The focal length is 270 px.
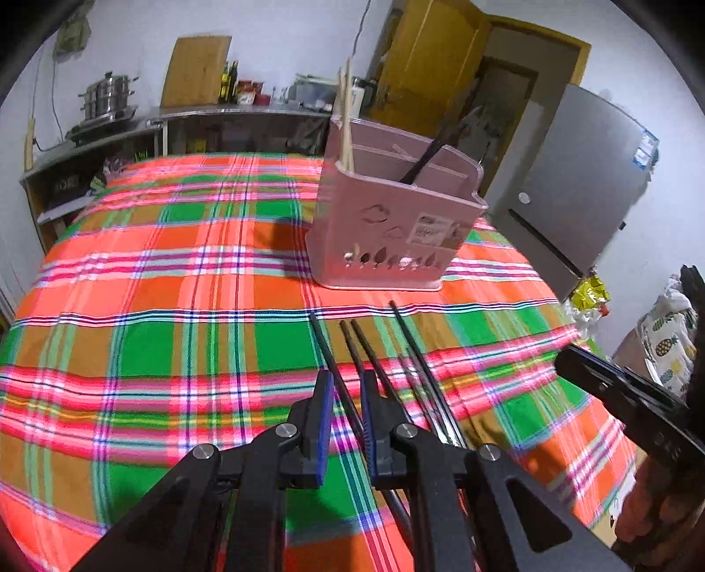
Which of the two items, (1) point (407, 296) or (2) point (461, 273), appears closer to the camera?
(1) point (407, 296)

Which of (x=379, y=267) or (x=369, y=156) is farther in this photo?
(x=379, y=267)

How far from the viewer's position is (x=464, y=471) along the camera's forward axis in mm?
63

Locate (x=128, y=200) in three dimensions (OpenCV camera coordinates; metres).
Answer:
(-0.311, -0.151, 0.263)

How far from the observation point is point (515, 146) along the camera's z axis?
7.118ft

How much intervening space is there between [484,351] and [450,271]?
123 mm

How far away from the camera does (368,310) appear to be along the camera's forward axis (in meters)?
0.244

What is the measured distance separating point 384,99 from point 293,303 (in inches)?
64.15

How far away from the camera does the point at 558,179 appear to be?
2.679 ft

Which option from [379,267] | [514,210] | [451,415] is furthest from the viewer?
[514,210]

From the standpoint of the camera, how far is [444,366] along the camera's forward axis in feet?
0.730

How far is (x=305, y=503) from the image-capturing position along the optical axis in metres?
0.126

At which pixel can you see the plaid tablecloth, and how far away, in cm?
(176, 308), 18.6 cm

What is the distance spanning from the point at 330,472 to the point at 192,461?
4.17 inches

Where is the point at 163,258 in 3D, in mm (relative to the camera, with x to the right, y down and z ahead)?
(-181, -49, 216)

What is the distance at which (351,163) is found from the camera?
0.652 feet

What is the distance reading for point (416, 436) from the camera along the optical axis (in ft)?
0.247

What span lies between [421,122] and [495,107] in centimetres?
236.5

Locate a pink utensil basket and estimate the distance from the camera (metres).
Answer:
(396, 220), 0.216 metres
